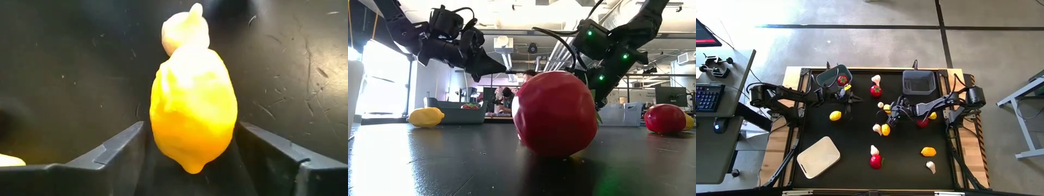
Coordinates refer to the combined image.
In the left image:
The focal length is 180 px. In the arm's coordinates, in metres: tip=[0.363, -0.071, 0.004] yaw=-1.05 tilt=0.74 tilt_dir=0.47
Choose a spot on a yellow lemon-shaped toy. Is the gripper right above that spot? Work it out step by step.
Yellow lemon-shaped toy: pixel (193, 122)
Where the gripper would land: (194, 128)
Gap right in the image: about -0.005 m
Gap up in the image: about -0.004 m
Image right, in the arm's axes = (cos(yaw), sin(yaw)) = (cos(-1.05), sin(-1.05)) = (0.498, -0.867)
Image up, in the arm's axes = (-sin(yaw), cos(yaw)) = (0.867, 0.498)
Move = gap right * image right + gap up * image up = -0.005 * (0.498, -0.867) + (-0.004) * (0.867, 0.498) = (-0.006, 0.002) m
Goal = tip + move = (0.363, -0.071) + (-0.006, 0.002) = (0.357, -0.069) m
Length of the move = sqrt((-0.006)^2 + 0.002^2) = 0.006 m
Lined up (within 0.02 m)? 0.006 < 0.02, so yes
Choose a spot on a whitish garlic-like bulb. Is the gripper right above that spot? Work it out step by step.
Whitish garlic-like bulb: pixel (185, 27)
Where the gripper would land: (194, 128)
Gap right in the image: about -0.006 m
Gap up in the image: about 0.064 m
Image right, in the arm's axes = (cos(yaw), sin(yaw)) = (cos(-1.05), sin(-1.05)) = (0.498, -0.867)
Image up, in the arm's axes = (-sin(yaw), cos(yaw)) = (0.867, 0.498)
Move = gap right * image right + gap up * image up = -0.006 * (0.498, -0.867) + 0.064 * (0.867, 0.498) = (0.053, 0.037) m
Goal = tip + move = (0.363, -0.071) + (0.053, 0.037) = (0.416, -0.034) m
Length of the move = sqrt(0.053^2 + 0.037^2) = 0.065 m
Lined up (within 0.02 m)? 0.065 >= 0.02, so no
